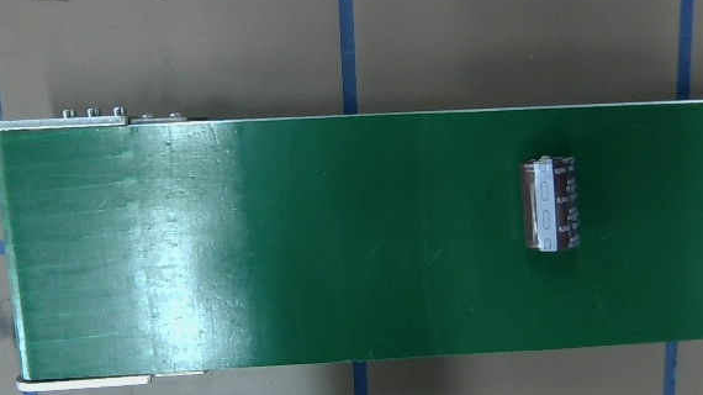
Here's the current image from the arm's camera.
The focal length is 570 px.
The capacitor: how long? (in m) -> approximately 0.06 metres
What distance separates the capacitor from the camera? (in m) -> approximately 0.33 metres
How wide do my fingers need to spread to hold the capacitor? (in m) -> approximately 0.03 metres
